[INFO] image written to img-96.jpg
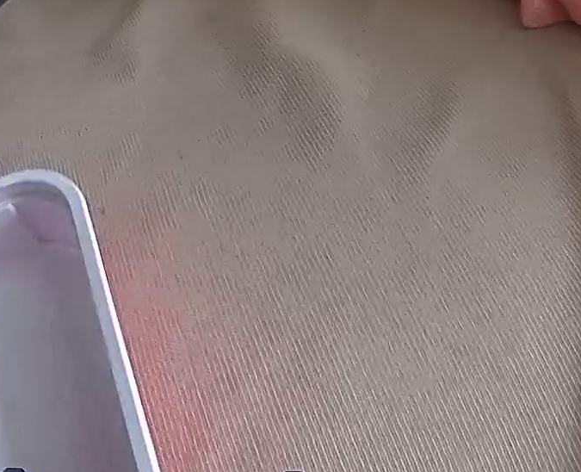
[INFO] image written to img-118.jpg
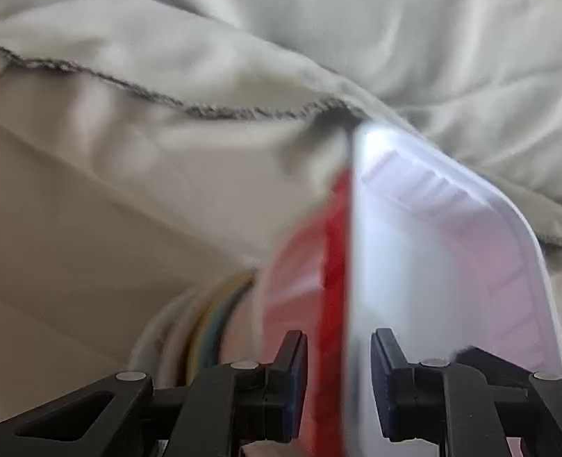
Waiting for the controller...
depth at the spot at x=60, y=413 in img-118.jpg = 8.0 cm
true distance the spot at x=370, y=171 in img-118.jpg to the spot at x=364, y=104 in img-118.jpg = 31.6 cm
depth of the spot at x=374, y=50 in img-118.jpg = 51.5 cm
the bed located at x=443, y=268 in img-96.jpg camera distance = 20.5 cm
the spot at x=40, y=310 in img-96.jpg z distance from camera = 21.7 cm
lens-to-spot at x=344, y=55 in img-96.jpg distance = 27.0 cm
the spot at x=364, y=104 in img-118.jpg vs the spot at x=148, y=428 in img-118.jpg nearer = the spot at x=148, y=428 in img-118.jpg
